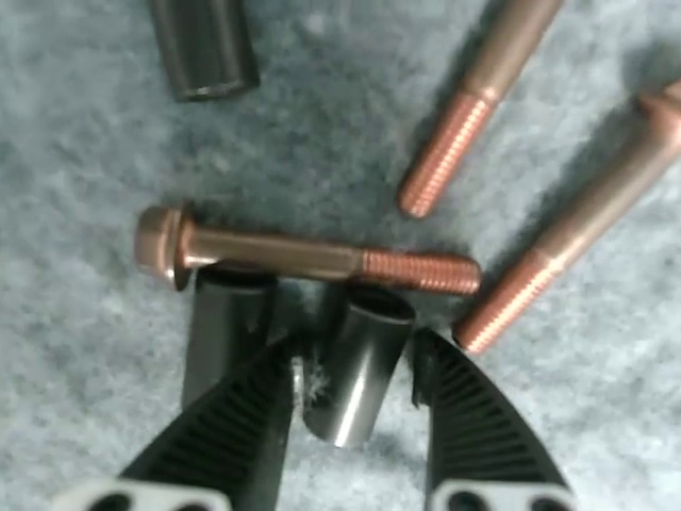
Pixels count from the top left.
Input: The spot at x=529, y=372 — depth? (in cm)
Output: 12 cm
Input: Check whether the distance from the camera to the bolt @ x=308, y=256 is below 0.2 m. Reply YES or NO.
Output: YES
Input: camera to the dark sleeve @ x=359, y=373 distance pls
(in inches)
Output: 4 in
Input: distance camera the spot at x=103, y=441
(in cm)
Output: 12 cm
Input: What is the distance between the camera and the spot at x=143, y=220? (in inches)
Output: 4 in
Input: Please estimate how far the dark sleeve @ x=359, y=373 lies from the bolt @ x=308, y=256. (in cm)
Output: 3 cm
